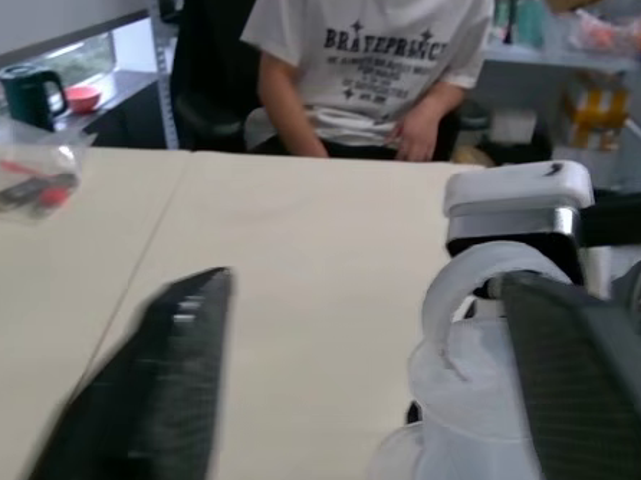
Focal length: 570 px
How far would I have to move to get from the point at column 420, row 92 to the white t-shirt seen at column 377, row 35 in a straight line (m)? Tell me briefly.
Close to 0.154 metres.
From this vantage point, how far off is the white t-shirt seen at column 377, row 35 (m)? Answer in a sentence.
The depth is 1.136 metres.
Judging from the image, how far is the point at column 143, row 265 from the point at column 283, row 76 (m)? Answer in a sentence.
It comes to 0.734 metres.
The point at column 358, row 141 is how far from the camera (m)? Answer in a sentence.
It's 1.199 metres away.
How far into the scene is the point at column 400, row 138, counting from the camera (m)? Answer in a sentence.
Its depth is about 1.188 metres.
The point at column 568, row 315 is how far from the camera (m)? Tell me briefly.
0.080 metres.
